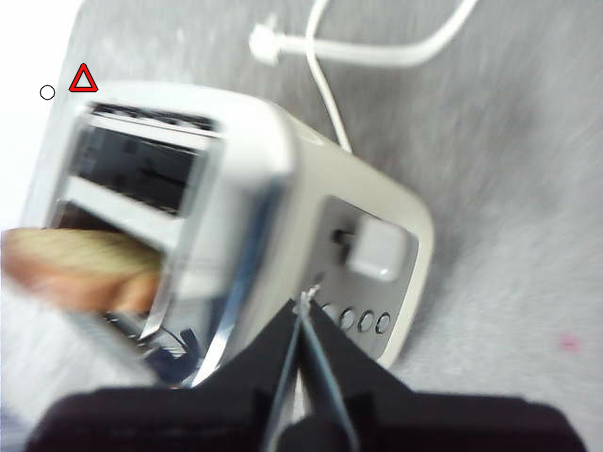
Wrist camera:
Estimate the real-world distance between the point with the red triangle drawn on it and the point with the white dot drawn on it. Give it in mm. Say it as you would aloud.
one hundred fifty-five millimetres
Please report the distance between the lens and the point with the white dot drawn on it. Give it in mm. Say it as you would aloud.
nine hundred millimetres
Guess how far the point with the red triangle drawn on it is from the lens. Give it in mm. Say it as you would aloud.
eight hundred nine millimetres
